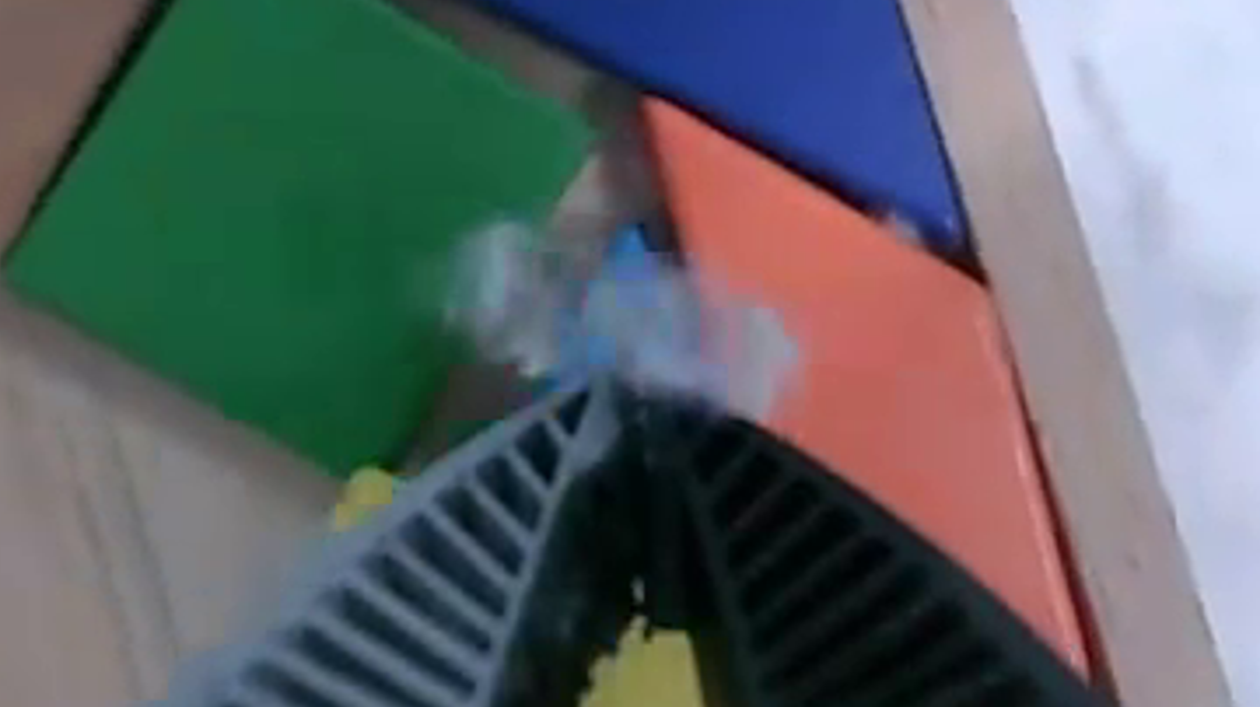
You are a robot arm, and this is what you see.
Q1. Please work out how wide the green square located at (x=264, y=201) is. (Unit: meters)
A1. 0.029

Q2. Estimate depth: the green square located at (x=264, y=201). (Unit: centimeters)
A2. 12.0

